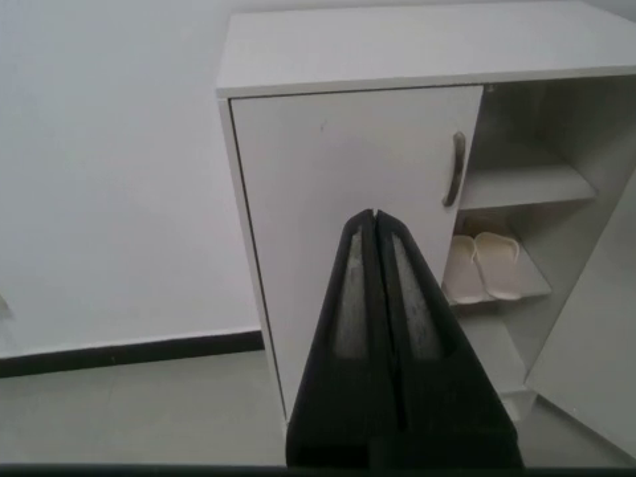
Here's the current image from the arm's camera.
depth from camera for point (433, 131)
36.1 cm
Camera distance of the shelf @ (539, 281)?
63.5 cm
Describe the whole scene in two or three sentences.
A white cabinet stands against a plain pale wall with a dark baseboard. Its left door is closed, while the right side is open and shows shelves, one of which holds a pair of light-coloured slippers. A dark gripper reaches into view from the bottom of the photo.
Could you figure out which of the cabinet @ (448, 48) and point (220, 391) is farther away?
point (220, 391)
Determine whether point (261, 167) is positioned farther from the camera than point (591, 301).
no
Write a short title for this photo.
White cabinet holding pale slippers
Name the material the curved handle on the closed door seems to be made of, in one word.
Metal
